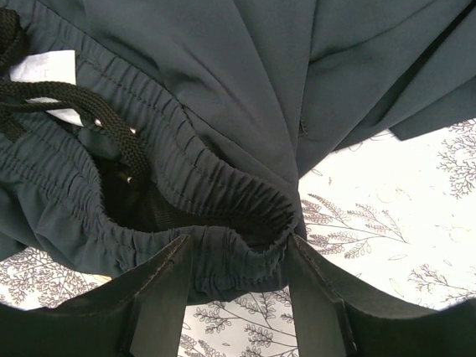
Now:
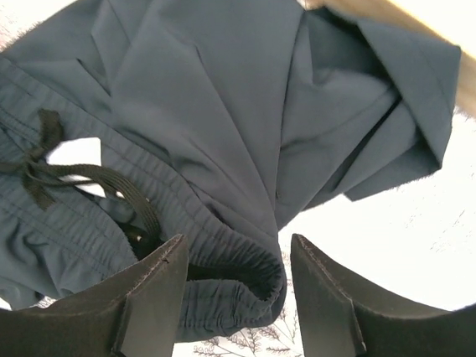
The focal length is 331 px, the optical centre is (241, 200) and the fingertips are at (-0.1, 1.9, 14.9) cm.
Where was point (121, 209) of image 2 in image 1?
[104, 142]
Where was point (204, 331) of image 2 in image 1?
[195, 293]
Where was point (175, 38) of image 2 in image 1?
out of view
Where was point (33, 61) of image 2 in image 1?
out of view
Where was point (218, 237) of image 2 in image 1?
[214, 177]
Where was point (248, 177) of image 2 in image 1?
[263, 101]
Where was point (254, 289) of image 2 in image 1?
[259, 242]
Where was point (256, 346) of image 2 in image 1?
[268, 312]
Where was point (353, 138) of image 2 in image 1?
[413, 46]
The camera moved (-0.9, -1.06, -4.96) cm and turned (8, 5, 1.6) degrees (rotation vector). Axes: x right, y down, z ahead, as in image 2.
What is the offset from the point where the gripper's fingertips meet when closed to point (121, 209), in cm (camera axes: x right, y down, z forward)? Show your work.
Same point in image 1: (104, 142)
Lens distortion: small
Corrected for the turn = (104, 142) rotated by (-8, -5, -1.6) degrees = (70, 192)
Parallax in x = 70 − 121 = -51 px
Pixels from centre = 70 − 241 = -171 px
Depth = (focal length × move right − pixels from centre × move ahead) / parallax = (331 × (-0.9) − (-171) × (-4.96)) / (-51) = (-297.9 − 848.16) / (-51) = -1146.06 / (-51) = 22.5 cm
Right of the camera = (x − centre x) × depth / focal length = (121 − 241) × 22.5 / 331 = -8.2 cm
Down from the camera = (y − centre y) × depth / focal length = (209 − 200) × 22.5 / 331 = 0.6 cm
Offset = (right, down, depth) − fingertips = (-8.2, 0.6, 22.5) − (-0.1, 1.9, 14.9) = (-8.1, -1.3, 7.6) cm
Between the fingers? no
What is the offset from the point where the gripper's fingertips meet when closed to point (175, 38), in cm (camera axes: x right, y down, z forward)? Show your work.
Same point in image 1: out of view, so can't triangulate
Depth ≈ 21.3 cm
Right of the camera ≈ -4.3 cm
Down from the camera ≈ -10.6 cm
Offset = (right, down, depth) − fingertips = (-4.3, -10.6, 21.3) − (-0.1, 1.9, 14.9) = (-4.2, -12.5, 6.4) cm
Between the fingers? no
